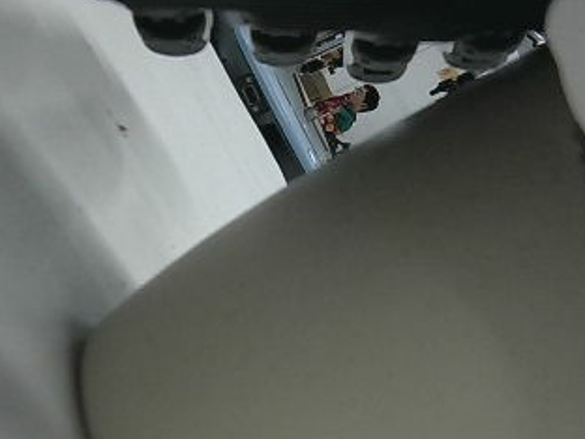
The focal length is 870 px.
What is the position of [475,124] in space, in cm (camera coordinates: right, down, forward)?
(2.4, -1.2, 11.4)

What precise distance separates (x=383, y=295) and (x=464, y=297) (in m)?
0.011

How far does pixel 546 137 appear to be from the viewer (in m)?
0.108

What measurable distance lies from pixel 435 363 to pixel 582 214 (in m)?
0.026

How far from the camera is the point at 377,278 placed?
0.114m

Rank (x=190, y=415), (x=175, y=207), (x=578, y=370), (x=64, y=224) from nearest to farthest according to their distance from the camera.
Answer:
(x=578, y=370) < (x=190, y=415) < (x=64, y=224) < (x=175, y=207)

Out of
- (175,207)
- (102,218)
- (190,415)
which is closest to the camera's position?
(190,415)

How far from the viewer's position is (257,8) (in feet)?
0.308

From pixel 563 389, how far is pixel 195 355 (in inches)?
2.12

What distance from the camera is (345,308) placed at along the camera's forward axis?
0.380 feet

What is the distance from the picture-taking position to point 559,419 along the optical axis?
0.110 meters

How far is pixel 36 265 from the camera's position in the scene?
0.162 m

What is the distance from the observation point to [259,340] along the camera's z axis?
4.86 inches

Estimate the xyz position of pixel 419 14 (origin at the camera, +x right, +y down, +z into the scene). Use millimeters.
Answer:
(14, -22, 94)

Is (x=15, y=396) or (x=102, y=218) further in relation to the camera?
(x=102, y=218)

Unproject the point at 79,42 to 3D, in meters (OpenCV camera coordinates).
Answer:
(-0.064, -0.053, 0.261)

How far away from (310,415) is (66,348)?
58 mm

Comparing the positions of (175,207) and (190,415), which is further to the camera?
(175,207)

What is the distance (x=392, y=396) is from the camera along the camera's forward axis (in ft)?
0.375

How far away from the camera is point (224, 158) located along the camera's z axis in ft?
1.371

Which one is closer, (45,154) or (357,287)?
(357,287)

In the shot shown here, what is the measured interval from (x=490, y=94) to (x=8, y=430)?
84 mm
